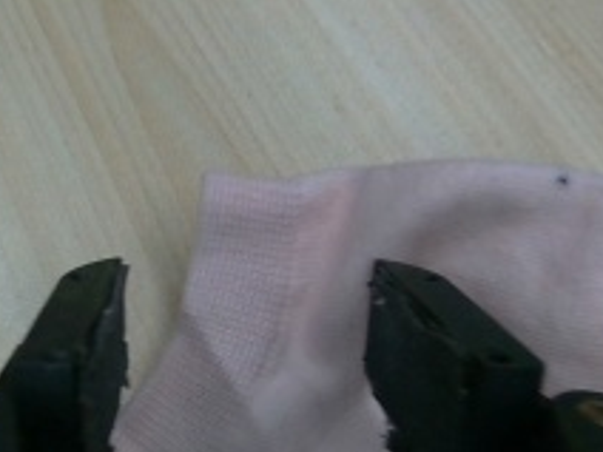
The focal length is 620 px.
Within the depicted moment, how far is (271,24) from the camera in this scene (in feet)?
0.476

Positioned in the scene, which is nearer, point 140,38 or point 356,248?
point 356,248

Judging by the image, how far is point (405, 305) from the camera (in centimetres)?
8.7

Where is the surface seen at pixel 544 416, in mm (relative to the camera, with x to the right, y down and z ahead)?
(26, 21, 70)

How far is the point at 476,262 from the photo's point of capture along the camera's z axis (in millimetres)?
106

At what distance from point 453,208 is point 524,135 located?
46 millimetres

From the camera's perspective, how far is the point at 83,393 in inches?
2.70

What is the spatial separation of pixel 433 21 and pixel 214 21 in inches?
1.94

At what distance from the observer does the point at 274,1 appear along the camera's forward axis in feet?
0.483

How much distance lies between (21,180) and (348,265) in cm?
7.2

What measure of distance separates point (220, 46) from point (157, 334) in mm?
67

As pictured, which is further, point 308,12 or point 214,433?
point 308,12

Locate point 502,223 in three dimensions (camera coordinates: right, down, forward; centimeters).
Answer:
(3.5, 0.0, 11.7)

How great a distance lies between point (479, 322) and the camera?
0.264 feet

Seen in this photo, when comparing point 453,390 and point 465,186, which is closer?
point 453,390

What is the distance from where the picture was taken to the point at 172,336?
0.120 metres

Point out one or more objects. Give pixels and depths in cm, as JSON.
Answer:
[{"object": "flat pink sock", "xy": [476, 257], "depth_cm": 10.6}]

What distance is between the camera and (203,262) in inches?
4.81
